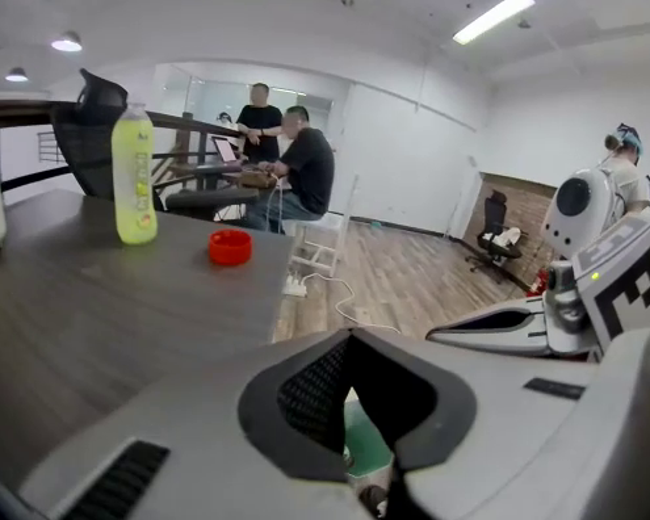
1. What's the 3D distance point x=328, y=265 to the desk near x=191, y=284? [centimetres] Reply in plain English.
The distance is about 150.7cm.
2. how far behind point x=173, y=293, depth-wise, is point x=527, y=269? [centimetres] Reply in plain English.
My estimate is 163.9cm.
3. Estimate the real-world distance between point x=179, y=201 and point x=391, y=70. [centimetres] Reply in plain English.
Close to 312.1cm.
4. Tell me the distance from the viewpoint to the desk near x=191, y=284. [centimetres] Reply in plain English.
Somewhere near 21.0cm.
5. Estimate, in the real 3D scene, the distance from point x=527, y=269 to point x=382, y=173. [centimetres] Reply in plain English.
I'd say 244.9cm.
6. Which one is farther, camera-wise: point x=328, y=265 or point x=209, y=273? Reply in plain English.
Point x=328, y=265, it's more distant.
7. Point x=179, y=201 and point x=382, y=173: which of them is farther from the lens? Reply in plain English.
That would be point x=382, y=173.
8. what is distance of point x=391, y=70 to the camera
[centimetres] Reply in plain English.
It's 187.7cm away.
